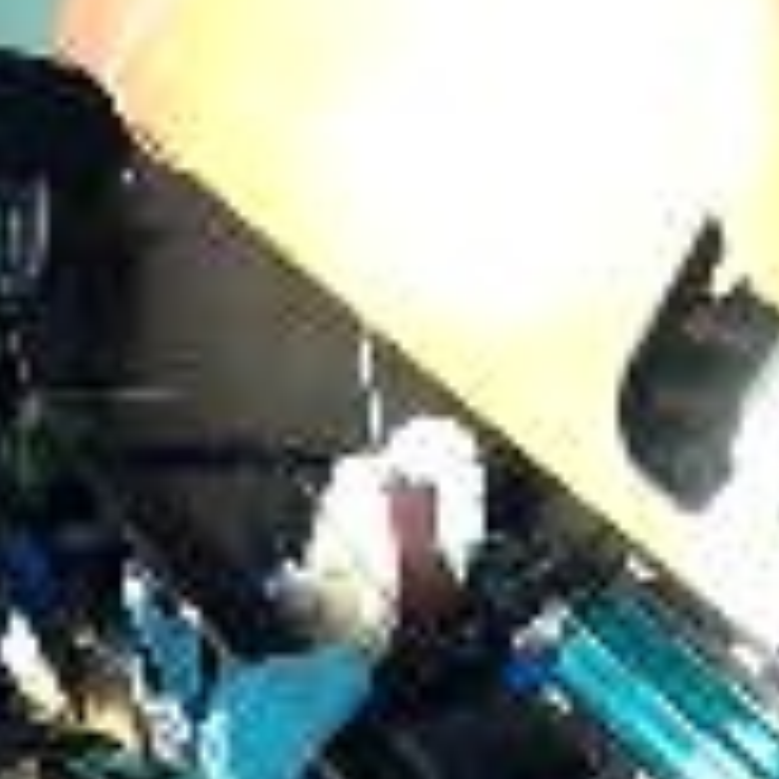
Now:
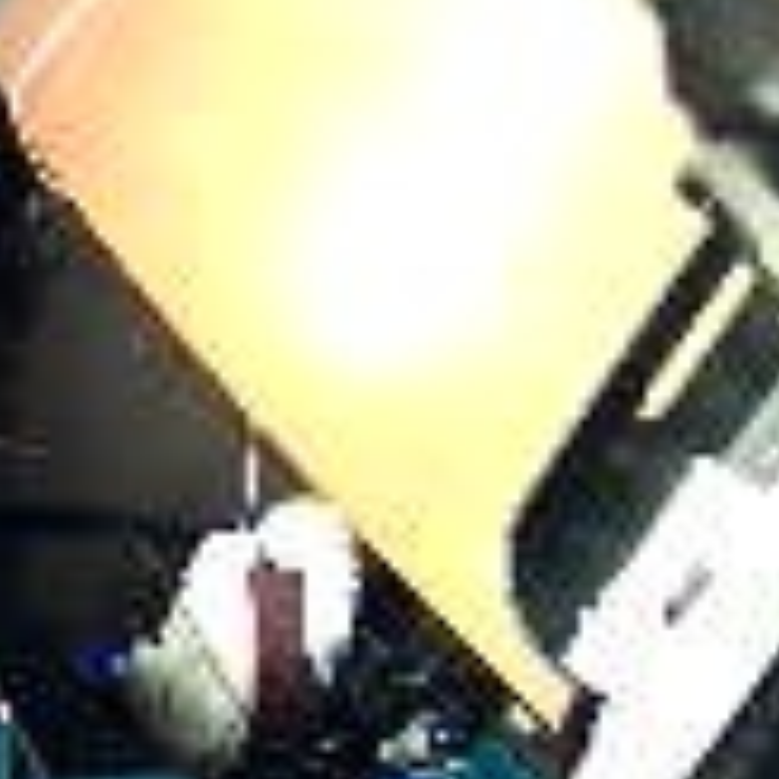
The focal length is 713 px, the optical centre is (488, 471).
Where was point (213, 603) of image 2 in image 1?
[355, 519]
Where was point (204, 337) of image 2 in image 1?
[326, 267]
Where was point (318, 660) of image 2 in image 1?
[453, 557]
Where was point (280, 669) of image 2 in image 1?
[420, 567]
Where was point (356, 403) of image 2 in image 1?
[477, 313]
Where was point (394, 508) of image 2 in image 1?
[514, 394]
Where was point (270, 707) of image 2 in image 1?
[415, 602]
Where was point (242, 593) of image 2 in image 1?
[379, 507]
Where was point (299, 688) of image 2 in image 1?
[438, 582]
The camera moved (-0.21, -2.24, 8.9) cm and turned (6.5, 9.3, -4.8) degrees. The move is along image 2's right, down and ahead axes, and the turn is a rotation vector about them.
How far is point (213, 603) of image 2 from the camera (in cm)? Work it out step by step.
Same point in image 1: (355, 519)
Lens distortion: too large to triangulate
Estimated depth ≈ 120.3 cm
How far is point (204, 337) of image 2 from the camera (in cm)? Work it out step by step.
Same point in image 1: (326, 267)
Lens distortion: too large to triangulate
Estimated depth ≈ 65.4 cm
